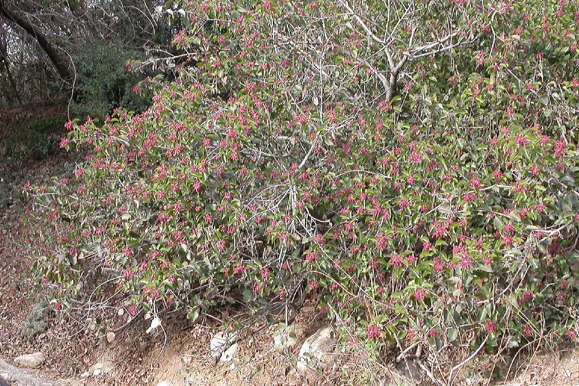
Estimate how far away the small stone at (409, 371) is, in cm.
433.6
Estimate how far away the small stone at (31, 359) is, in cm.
624.2
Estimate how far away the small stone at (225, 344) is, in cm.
530.5
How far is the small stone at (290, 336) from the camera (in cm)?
502.3
